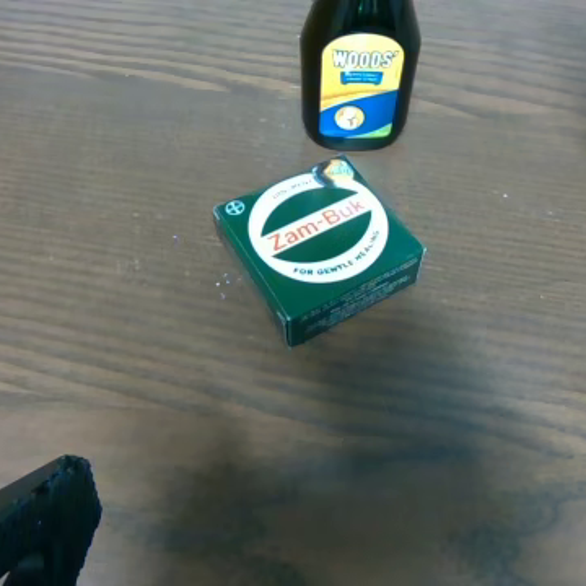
Does a 3 centimeters opening suffice to grasp the green Zam-Buk box @ (327, 251) across its width?
=> No
